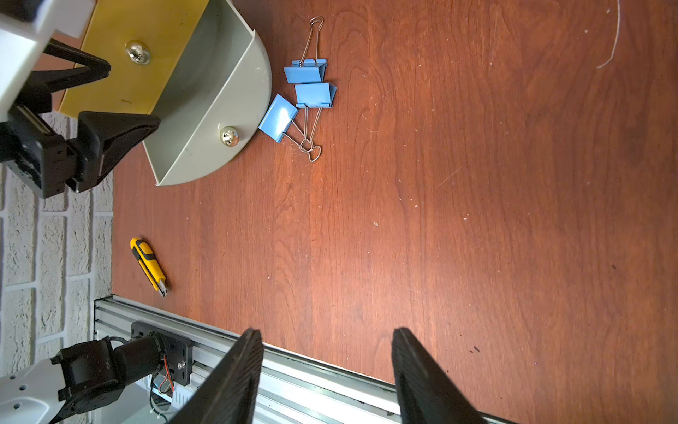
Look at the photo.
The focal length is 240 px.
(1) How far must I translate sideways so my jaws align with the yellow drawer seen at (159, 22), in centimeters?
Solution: left 18.7cm
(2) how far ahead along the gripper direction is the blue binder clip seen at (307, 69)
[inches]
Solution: 10.6in
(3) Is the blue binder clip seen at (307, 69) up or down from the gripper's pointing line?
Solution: up
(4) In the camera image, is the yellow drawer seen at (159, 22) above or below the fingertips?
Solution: above
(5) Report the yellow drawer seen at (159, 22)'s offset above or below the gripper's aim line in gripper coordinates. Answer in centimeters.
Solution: up 14.1cm
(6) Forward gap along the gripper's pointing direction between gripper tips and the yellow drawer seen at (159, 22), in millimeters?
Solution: 250mm
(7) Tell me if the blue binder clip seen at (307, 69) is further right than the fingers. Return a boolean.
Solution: false
